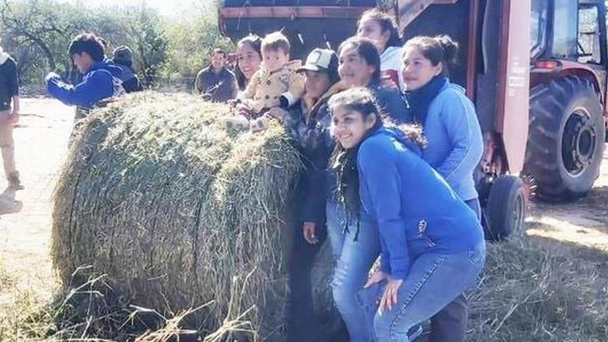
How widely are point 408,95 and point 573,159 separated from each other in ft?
16.3

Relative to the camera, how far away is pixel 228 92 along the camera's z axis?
8.33 meters

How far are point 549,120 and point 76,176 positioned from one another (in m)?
5.16

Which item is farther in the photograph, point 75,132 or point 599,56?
point 599,56

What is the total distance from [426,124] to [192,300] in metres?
1.43

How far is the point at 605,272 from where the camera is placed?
18.1ft

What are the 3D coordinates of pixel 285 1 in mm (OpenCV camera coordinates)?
(-132, -1198, 5150)

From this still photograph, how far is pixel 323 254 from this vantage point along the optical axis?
4224 millimetres

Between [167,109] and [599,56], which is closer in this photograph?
[167,109]

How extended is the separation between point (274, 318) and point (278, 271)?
1.04 feet

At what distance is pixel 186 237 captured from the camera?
137 inches

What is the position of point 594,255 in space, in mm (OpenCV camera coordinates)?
(2328, 679, 6052)

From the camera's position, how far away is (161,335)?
291cm

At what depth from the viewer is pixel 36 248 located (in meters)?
5.71

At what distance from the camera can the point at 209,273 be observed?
346 cm

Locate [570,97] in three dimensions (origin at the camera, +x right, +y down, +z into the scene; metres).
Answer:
(2.73, -0.76, 7.70)

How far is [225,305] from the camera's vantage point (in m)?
3.51

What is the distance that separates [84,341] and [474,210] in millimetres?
2104

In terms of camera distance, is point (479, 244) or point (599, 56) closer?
point (479, 244)

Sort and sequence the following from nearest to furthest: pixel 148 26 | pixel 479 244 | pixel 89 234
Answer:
pixel 479 244, pixel 89 234, pixel 148 26

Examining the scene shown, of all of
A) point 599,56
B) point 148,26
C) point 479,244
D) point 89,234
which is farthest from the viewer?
point 148,26

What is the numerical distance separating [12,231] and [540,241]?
15.0 ft

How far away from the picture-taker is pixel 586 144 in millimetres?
8235
